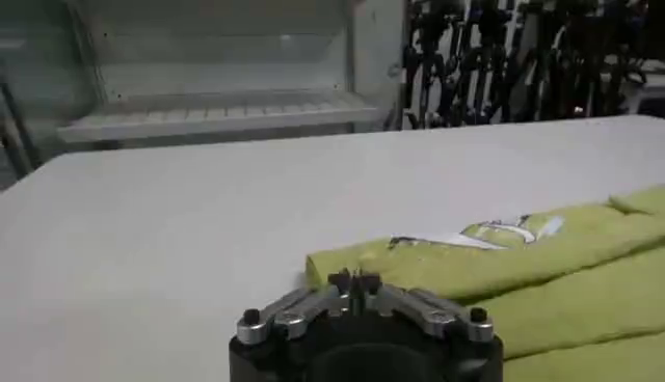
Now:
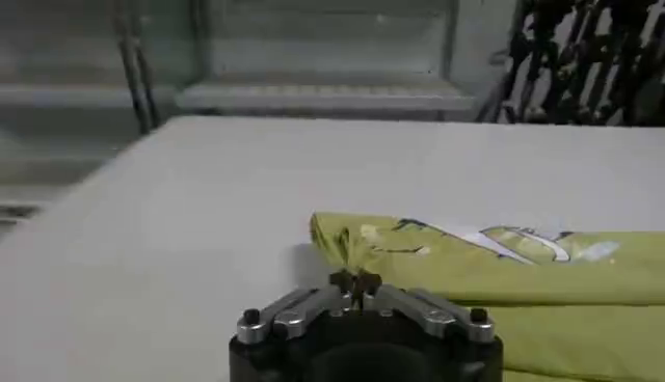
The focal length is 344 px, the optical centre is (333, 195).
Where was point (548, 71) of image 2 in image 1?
[437, 79]
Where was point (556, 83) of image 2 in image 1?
[445, 90]
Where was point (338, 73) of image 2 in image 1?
[245, 93]
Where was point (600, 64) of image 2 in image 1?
[477, 71]
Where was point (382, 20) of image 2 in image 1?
[287, 40]
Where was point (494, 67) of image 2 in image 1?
[391, 79]
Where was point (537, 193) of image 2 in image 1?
[440, 191]
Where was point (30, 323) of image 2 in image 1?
out of view
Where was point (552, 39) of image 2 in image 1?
[437, 52]
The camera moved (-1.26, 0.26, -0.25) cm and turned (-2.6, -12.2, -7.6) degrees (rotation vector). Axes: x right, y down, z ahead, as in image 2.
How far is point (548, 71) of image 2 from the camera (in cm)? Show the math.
In image 1: (437, 79)
Lens distortion: small
Without the rotation = (437, 79) rotated by (2.6, 12.2, 7.6) degrees = (544, 70)
Disparity in x = 544 - 548 = -4 px, too small to triangulate
Depth: about 106.9 cm
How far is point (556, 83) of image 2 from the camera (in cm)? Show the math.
In image 1: (445, 90)
Lens distortion: small
Without the rotation = (445, 90) rotated by (2.6, 12.2, 7.6) degrees = (552, 83)
Disparity in x = 552 - 556 = -4 px, too small to triangulate
Depth: about 102.5 cm
